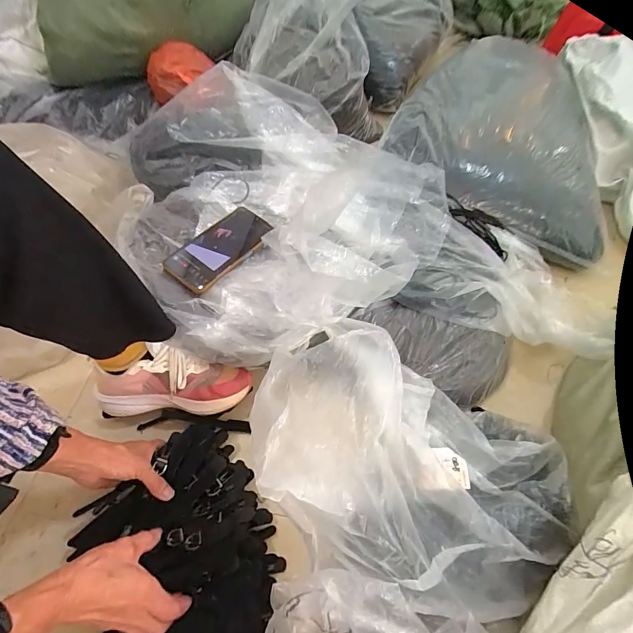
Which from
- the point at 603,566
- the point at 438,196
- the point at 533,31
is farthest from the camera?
the point at 533,31

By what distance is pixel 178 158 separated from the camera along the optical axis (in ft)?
2.172

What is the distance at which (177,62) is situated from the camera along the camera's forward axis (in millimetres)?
863

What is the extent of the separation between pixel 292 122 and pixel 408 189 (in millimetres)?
256

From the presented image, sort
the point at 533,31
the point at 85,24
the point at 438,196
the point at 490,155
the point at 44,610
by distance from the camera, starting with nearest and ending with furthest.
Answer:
the point at 44,610
the point at 438,196
the point at 490,155
the point at 85,24
the point at 533,31

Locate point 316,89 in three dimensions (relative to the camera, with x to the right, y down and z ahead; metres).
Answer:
(0.001, -0.534, 0.847)

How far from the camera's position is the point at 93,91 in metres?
0.936

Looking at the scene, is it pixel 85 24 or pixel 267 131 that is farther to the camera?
pixel 85 24

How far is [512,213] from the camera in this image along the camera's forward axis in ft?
2.370

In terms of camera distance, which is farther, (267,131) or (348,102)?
(348,102)

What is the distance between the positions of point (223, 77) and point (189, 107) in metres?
0.089

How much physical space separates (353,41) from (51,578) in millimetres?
1184

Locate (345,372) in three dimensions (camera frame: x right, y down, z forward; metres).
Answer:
(0.032, 0.061, 0.396)

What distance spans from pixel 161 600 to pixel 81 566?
3.42 inches

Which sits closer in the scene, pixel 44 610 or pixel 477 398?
pixel 44 610

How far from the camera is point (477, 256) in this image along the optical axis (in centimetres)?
59.8

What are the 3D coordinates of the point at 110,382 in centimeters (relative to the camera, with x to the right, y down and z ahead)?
(-29.6, 9.5, 51.8)

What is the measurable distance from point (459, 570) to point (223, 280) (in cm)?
45.3

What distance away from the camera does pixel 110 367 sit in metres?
0.498

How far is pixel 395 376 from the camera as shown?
16.75 inches

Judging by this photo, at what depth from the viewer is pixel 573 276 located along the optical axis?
78.0 centimetres

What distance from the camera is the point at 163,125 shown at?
687mm
